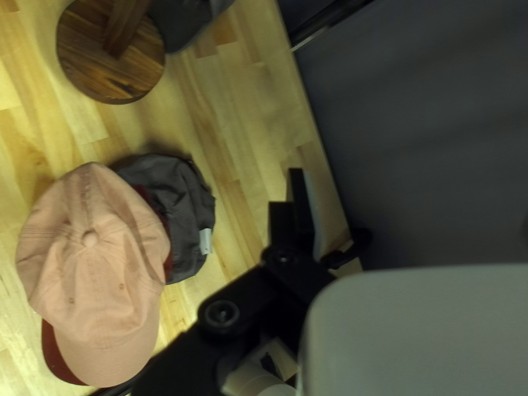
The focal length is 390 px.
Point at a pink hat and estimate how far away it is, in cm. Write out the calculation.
Location: (92, 253)
Endpoints: (37, 312), (166, 235)
Apparent size = sqrt((166 - 37)^2 + (312 - 235)^2) = 150 px
Real size ≈ 16.2 cm
Distance from the camera = focal length * real size / apparent size = 390 * 16.2 / 150 = 42.1 cm
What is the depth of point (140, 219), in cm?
44.5
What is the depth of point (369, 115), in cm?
66.6
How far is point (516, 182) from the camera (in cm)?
51.0
